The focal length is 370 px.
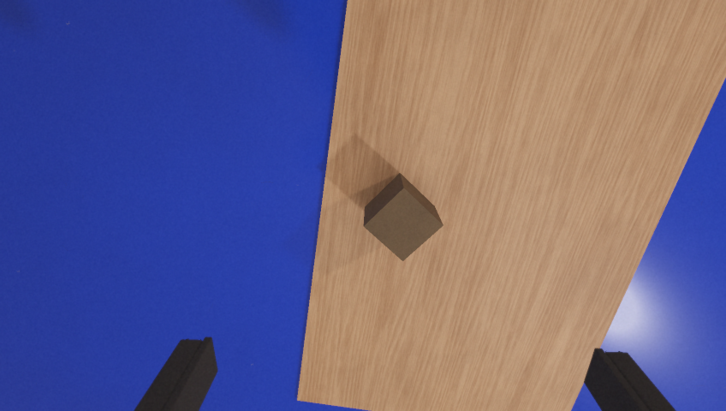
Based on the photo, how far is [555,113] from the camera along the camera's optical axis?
8.01 inches

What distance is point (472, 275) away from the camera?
0.783 feet

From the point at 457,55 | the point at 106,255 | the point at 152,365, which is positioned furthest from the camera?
the point at 152,365

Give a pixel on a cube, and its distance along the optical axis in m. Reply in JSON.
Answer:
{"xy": [401, 217], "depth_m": 0.195}

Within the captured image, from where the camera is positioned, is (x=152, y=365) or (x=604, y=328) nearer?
(x=604, y=328)

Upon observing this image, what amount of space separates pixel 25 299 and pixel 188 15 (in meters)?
0.22

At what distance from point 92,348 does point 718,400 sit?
1.487 ft

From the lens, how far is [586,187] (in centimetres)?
21.7

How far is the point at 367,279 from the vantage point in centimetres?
24.2

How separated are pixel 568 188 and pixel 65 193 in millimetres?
302

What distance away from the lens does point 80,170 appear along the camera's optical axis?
0.733 ft

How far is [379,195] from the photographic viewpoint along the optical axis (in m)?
0.22

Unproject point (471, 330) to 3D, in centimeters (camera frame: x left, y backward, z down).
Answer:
(-7.3, -25.3, 8.4)

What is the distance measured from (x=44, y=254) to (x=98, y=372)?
0.10 m

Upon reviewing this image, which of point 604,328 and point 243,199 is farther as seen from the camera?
point 604,328

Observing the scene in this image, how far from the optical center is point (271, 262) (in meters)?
0.24

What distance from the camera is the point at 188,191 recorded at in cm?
22.6

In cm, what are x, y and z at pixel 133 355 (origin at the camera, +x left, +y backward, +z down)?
(16.5, -27.0, 10.8)
